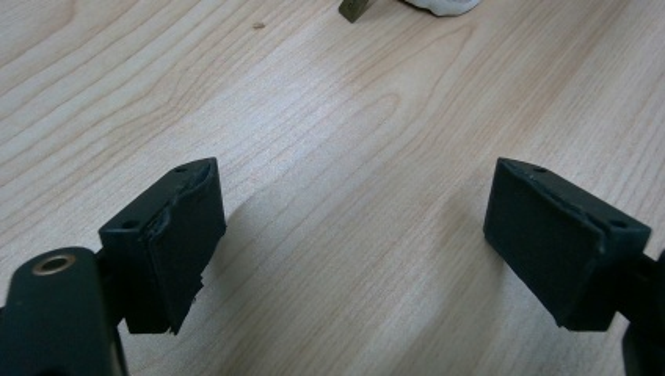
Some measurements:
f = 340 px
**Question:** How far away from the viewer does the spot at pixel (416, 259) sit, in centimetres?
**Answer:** About 10.0 centimetres.

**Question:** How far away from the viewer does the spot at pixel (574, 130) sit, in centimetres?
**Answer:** About 11.9 centimetres.

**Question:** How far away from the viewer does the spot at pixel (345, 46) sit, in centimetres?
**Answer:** About 13.4 centimetres.

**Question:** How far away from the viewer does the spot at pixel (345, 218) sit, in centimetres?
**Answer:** About 10.4 centimetres.

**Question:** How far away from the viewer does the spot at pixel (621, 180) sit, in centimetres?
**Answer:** About 11.1 centimetres.

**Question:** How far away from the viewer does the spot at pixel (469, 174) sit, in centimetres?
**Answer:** About 11.1 centimetres.

